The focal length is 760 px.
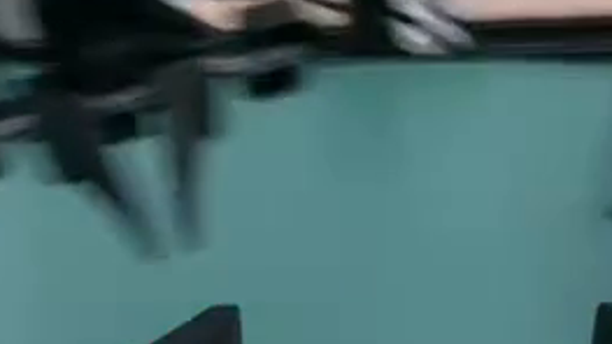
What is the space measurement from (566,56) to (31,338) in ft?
1.633

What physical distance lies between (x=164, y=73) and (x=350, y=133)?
29.5 cm

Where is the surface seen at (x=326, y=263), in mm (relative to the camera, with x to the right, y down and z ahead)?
(14, 60, 488)

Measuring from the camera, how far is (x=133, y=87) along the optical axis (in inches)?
12.66

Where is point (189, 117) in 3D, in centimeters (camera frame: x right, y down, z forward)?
(-4.8, -2.3, 32.1)

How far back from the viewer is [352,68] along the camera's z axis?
0.681 metres

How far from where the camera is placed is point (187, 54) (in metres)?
0.327

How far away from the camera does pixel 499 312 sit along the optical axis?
0.445 metres

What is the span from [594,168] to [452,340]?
198 mm

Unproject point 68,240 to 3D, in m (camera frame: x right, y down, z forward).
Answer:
(-0.162, 0.048, 0.523)

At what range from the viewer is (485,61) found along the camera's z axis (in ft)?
2.211

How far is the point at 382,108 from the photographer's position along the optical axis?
0.627 meters

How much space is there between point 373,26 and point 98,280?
334 mm

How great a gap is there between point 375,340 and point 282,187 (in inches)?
6.18

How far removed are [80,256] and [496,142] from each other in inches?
12.45

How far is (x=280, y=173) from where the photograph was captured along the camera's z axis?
0.567 meters

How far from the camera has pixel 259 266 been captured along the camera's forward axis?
1.607 ft

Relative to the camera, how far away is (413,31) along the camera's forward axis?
0.694m
